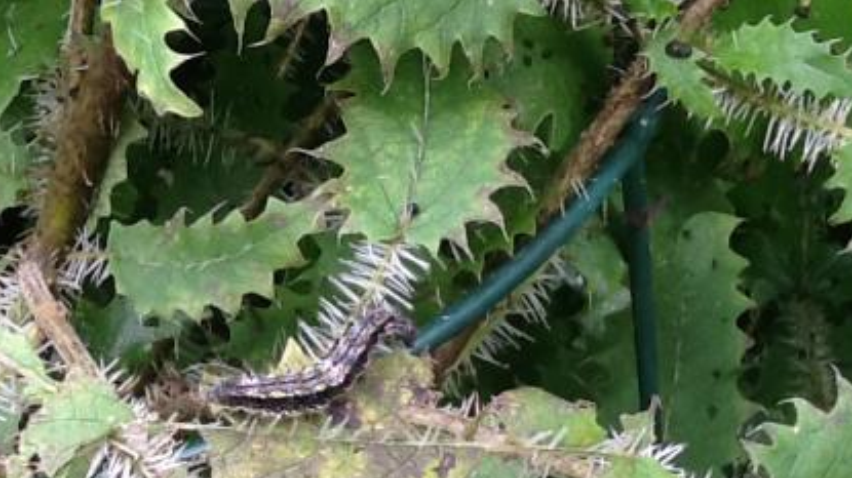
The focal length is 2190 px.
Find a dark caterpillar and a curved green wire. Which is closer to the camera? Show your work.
Dark caterpillar: at (321, 374), depth ≈ 36.0 cm
Curved green wire: at (647, 382), depth ≈ 43.2 cm
Compare the depths: 36.0 < 43.2
Answer: dark caterpillar
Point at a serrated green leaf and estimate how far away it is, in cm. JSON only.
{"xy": [356, 466], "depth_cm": 36.0}
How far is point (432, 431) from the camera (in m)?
0.361
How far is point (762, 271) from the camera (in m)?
0.502
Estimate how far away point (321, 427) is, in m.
0.362
